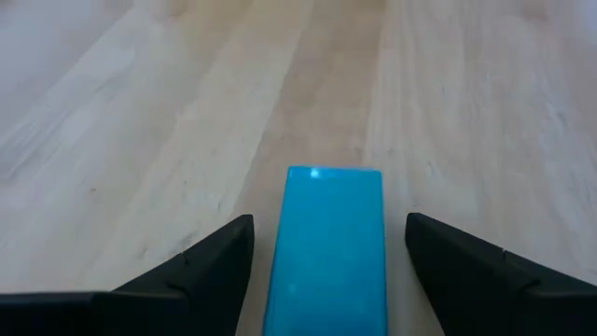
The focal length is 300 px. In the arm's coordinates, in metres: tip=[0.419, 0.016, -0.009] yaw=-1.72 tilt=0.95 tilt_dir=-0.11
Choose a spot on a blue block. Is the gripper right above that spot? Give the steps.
Blue block: pixel (326, 246)
Going straight down, the gripper lands at: (328, 223)
Error right in the picture ~ -0.001 m
Error up in the picture ~ -0.014 m
Picture right, in the arm's axes = (cos(yaw), sin(yaw)) = (cos(-1.72), sin(-1.72)) = (-0.149, -0.989)
Picture up, in the arm's axes = (-sin(yaw), cos(yaw)) = (0.989, -0.149)
Move = error right * picture right + error up * picture up = -0.001 * (-0.149, -0.989) + (-0.014) * (0.989, -0.149) = (-0.014, 0.003) m
Target = tip + move = (0.419, 0.016) + (-0.014, 0.003) = (0.405, 0.019) m
Distance to move = sqrt((-0.014)**2 + 0.003**2) = 0.014 m
Lined up (within 0.02 m)? 0.014 < 0.02, so yes
